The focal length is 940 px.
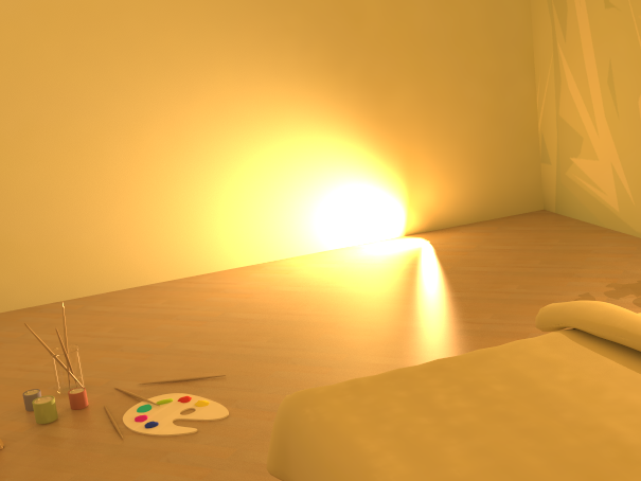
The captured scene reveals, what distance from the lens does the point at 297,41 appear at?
4810 mm

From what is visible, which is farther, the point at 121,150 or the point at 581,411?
the point at 121,150

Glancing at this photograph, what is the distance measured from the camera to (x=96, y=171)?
4626 mm

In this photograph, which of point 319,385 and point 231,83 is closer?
point 319,385

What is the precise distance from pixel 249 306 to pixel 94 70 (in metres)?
1.39

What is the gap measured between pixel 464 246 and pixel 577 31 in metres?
1.25

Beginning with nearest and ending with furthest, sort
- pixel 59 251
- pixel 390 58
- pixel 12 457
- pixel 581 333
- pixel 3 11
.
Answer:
pixel 581 333
pixel 12 457
pixel 3 11
pixel 59 251
pixel 390 58

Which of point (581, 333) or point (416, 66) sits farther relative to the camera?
point (416, 66)

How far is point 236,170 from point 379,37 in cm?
103

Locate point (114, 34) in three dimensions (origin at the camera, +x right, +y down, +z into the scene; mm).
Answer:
(-988, -991, 4531)

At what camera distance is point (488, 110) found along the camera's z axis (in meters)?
5.22

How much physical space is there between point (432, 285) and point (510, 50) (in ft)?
5.52

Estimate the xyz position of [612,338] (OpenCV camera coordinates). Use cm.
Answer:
(66, 22, 210)

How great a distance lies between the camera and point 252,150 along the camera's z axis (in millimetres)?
4849

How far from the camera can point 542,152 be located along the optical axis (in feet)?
17.5

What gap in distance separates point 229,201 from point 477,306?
1.57 metres

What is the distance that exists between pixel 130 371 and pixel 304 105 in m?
1.88

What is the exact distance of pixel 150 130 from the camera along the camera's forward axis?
4.67 m

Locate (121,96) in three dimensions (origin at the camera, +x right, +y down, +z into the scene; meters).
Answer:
(-0.97, -0.70, 4.59)

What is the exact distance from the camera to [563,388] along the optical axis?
1.94 m

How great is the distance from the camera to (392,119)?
5.05 metres

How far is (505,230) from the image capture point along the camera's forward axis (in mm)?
5061

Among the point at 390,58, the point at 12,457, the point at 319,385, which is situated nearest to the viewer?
the point at 12,457
